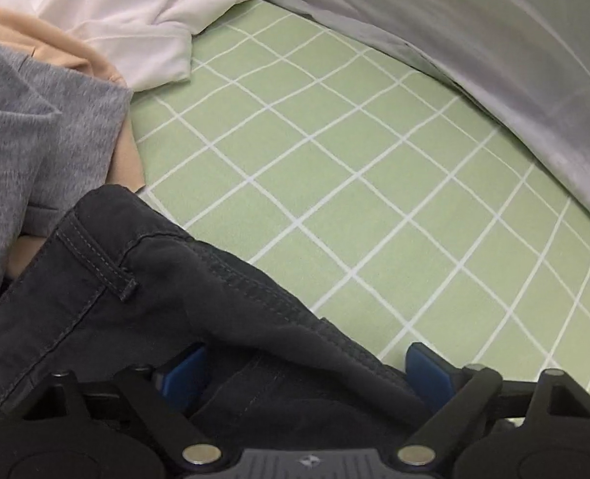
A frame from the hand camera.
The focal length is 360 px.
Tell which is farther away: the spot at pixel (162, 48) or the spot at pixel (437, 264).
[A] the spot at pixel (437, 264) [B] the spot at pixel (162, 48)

B

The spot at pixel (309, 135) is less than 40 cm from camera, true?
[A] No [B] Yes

B

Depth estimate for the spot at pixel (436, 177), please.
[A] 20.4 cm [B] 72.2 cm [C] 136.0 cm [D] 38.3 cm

A

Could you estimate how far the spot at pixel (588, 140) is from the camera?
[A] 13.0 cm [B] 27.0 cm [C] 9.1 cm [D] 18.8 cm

D

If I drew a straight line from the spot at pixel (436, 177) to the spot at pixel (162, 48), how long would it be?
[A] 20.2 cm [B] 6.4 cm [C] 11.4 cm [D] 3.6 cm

A

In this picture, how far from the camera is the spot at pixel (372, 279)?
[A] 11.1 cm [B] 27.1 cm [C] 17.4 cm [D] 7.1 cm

C

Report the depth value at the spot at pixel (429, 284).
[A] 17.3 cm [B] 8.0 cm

A

